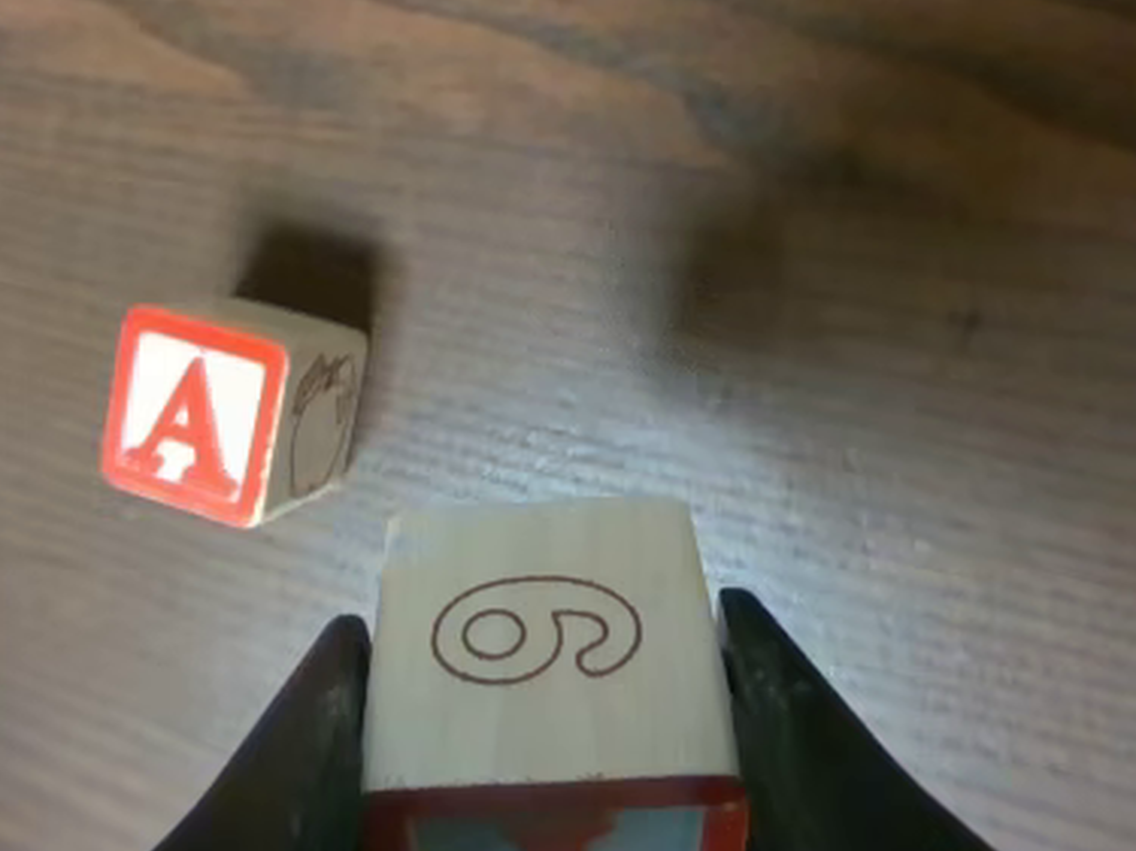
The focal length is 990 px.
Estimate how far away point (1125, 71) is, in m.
0.141
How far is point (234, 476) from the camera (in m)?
0.151
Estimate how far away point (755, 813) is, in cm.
7.5
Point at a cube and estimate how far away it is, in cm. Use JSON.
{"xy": [549, 737], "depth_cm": 7.5}
